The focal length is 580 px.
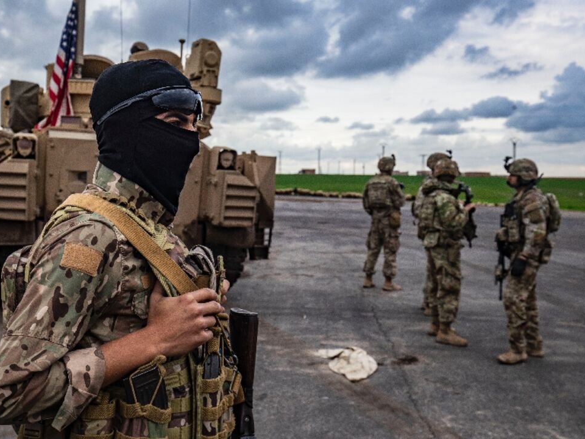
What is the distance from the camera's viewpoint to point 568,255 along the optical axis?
13.8 meters

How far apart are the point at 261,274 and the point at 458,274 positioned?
14.1 ft

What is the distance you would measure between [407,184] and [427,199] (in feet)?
191

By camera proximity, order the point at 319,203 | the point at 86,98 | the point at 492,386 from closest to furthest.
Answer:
the point at 492,386
the point at 86,98
the point at 319,203

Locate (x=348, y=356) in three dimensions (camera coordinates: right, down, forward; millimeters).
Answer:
(521, 1275, 5451)

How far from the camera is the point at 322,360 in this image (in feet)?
18.0

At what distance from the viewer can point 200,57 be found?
8.74 m

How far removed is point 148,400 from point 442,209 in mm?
5286

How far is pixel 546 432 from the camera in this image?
415 cm

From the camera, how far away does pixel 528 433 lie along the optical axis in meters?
4.12

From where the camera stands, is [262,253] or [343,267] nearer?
[262,253]

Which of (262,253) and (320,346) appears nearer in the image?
(320,346)

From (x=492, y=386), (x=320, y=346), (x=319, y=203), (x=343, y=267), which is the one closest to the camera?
(x=492, y=386)

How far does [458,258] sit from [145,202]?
5221 mm

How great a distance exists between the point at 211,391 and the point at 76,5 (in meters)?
9.33

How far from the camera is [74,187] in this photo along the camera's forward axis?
6601 mm

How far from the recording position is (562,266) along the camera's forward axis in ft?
39.8

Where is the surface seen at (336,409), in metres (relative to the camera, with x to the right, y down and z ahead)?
(0.32, 1.40, 4.34)

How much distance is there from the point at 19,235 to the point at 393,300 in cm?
492

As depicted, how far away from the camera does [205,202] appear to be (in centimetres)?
723

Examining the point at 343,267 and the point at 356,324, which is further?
the point at 343,267

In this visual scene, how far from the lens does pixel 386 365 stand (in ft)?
17.7

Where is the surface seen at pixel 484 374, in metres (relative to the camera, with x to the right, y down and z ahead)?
(1.72, 1.39, 5.31)
